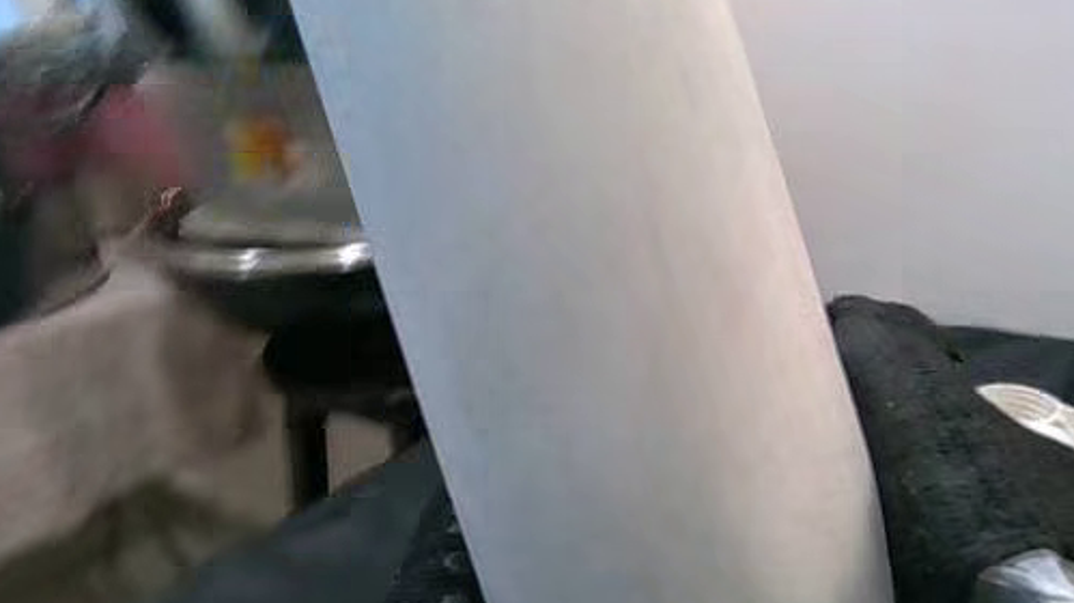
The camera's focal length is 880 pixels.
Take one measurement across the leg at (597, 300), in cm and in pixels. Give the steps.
Actual span ≈ 3.0 cm
Opposite edges: (410, 360), (801, 235)
Span in the image = √((801 − 410)² + (360 − 235)²) = 410 px
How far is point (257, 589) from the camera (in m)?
0.370
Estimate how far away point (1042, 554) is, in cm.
6.2
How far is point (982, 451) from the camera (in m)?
0.065
